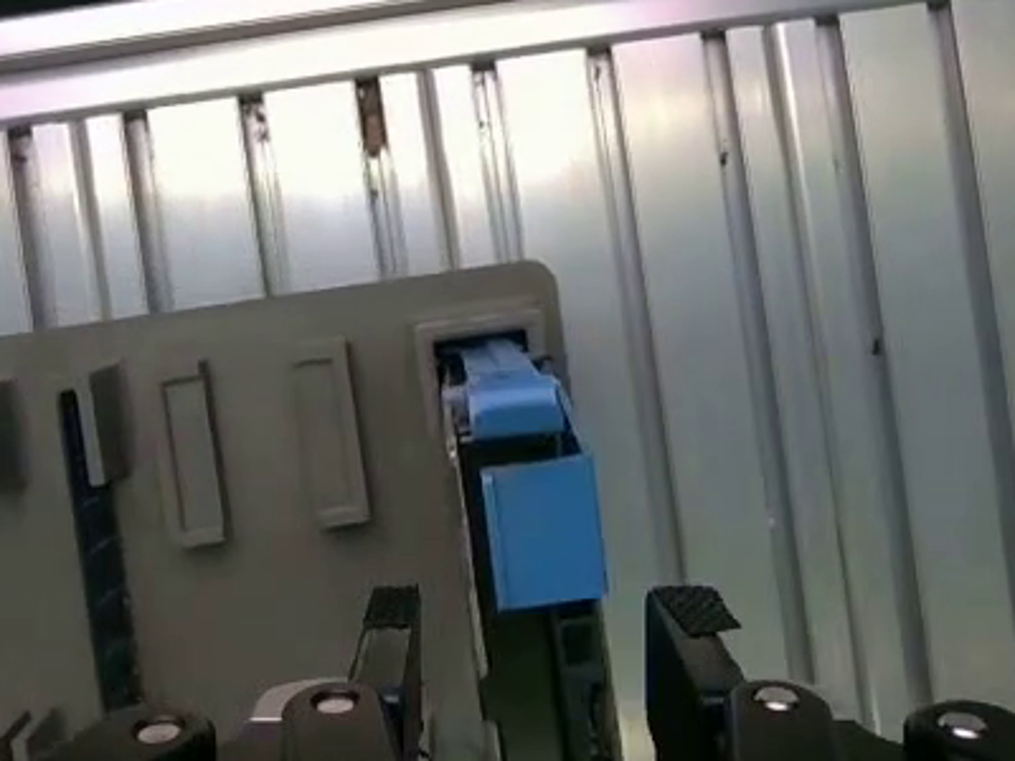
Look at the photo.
the disk at [518, 500] how wide
Answer in centimeters. Number only.
2.0
Estimate the camera's range to the tray at [229, 389]. Answer in centimeters. Number only.
33.2
